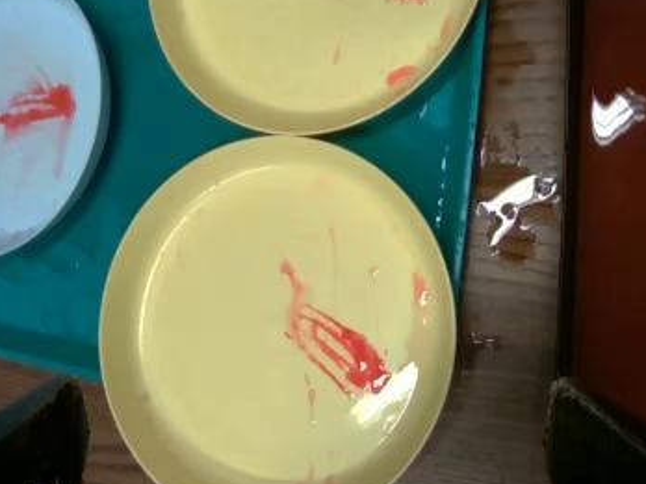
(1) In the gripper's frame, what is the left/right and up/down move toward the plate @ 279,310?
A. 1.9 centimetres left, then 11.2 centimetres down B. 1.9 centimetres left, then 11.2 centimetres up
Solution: A. 1.9 centimetres left, then 11.2 centimetres down
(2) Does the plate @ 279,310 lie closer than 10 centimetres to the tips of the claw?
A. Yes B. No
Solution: B. No
